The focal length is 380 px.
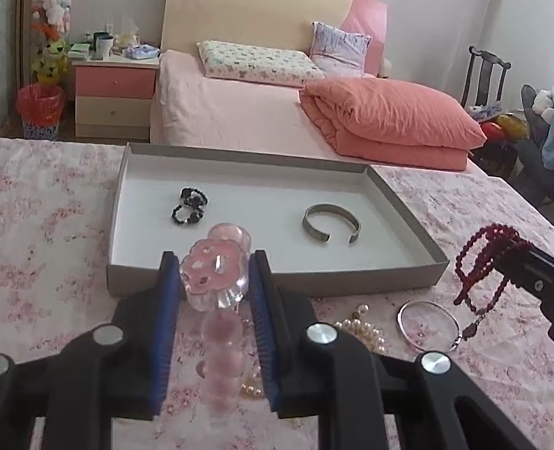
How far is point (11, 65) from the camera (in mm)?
1615

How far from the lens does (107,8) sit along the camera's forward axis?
1.767m

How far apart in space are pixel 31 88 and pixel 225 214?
1.879 meters

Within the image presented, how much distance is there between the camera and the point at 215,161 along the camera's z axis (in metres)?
0.453

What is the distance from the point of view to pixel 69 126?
1864 millimetres

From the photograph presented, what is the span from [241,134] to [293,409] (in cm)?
129.7

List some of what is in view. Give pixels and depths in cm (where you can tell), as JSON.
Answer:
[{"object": "grey metal cuff", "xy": [331, 223], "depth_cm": 43.3}, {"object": "black bead bracelet", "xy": [189, 205]}, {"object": "pearl strand", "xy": [365, 327]}, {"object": "bed", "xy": [247, 105], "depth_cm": 154.9}, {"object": "thin silver bangle", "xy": [430, 324]}, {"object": "pink bead bracelet", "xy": [220, 345]}]

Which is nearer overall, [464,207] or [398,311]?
[398,311]

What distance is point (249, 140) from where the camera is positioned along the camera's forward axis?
1.287 metres

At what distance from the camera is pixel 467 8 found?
2.489 meters

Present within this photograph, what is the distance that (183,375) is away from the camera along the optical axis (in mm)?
243

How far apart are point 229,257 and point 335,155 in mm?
1283

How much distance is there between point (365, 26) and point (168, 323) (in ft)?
8.570

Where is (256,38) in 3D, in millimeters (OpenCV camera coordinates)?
(-102, -1120, 2099)

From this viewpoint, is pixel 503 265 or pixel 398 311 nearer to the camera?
pixel 503 265

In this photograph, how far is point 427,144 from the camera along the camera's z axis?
1.380m

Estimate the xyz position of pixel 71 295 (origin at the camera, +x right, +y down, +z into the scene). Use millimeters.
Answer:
(-157, 61, 263)

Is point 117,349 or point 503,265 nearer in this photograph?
point 117,349
